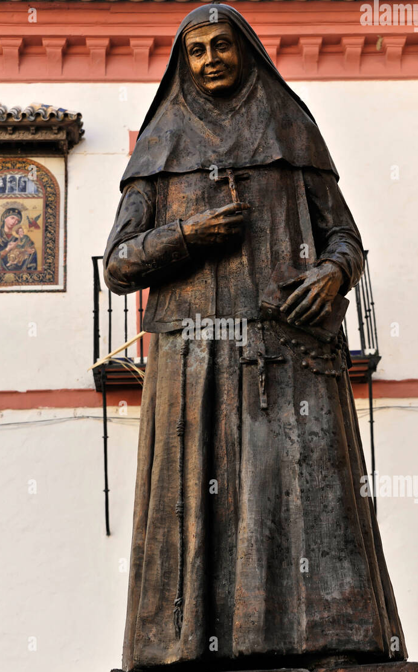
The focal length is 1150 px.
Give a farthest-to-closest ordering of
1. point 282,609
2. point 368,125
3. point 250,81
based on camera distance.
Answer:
point 368,125 > point 250,81 > point 282,609

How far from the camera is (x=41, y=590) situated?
11.0 meters

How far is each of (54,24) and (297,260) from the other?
33.2 feet

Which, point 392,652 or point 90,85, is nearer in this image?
point 392,652

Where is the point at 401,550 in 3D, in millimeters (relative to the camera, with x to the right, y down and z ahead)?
(1867, 2077, 11078)

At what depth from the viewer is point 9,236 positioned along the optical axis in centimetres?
1260

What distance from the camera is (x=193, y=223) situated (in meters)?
3.88

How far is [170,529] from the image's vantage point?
3.66m

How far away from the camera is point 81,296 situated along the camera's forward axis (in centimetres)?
1229

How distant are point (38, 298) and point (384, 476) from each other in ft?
13.4

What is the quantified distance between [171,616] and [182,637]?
11 centimetres

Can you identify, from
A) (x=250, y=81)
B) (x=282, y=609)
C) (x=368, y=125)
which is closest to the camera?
(x=282, y=609)

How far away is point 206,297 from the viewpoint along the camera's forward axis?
3.93 meters

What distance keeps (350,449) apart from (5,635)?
771cm

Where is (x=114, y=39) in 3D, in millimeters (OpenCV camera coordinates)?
(-1095, -3431, 13395)

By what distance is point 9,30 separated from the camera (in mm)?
13293

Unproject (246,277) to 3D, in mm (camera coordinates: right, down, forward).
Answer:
(129, -202, 3944)

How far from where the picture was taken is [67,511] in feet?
37.1

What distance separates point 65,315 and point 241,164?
8.25 m

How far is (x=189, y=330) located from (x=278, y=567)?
34.8 inches

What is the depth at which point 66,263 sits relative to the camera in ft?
40.9

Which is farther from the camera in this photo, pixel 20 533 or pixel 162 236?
pixel 20 533

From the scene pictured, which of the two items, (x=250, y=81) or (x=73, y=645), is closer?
(x=250, y=81)
